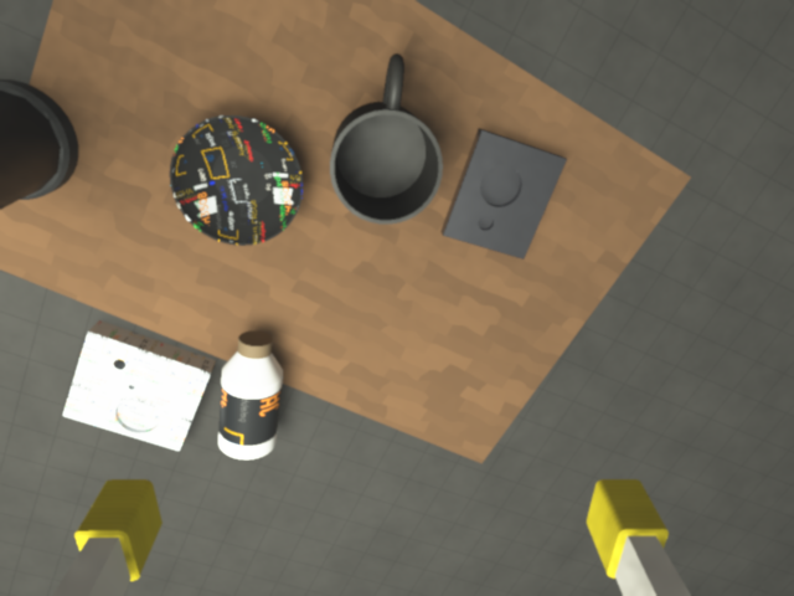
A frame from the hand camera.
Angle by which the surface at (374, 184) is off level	0 deg
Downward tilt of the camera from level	66 deg
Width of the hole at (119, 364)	11 millimeters
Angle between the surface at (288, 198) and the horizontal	47 deg
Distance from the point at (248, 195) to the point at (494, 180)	212 millimeters
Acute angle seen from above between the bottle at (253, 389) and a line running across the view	80 deg
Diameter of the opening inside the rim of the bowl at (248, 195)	100 millimeters
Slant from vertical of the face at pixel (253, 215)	49 deg
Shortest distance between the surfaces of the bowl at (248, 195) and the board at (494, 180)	128 millimeters
